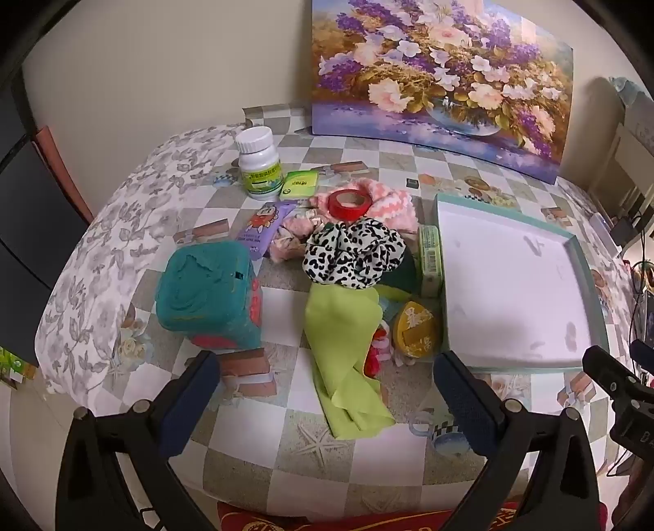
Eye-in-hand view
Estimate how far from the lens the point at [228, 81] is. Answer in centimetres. ~45.7 cm
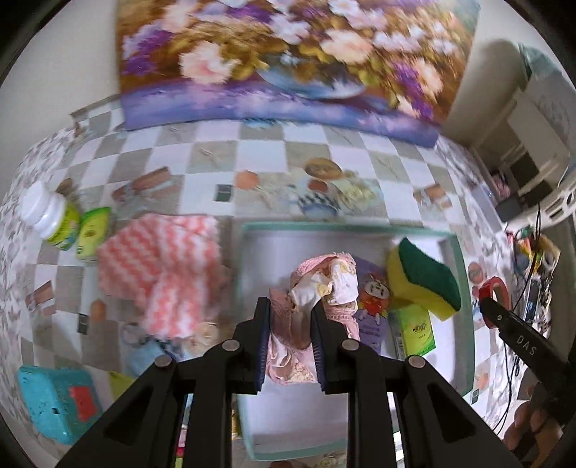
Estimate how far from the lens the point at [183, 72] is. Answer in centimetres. ~22.2 cm
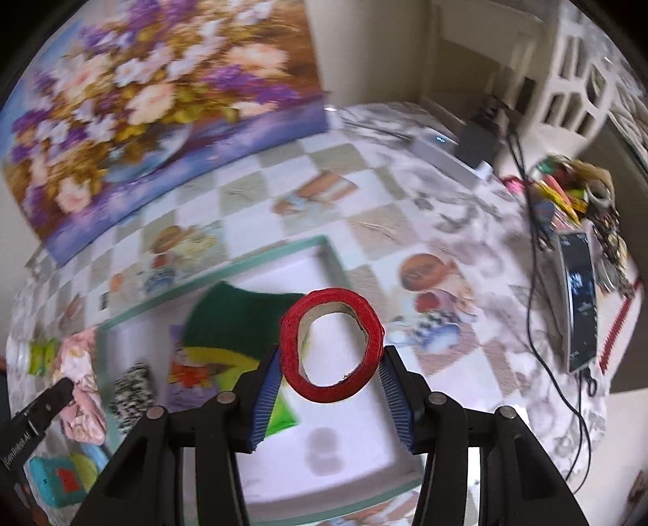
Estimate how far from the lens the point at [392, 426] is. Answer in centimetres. ~18.1 cm
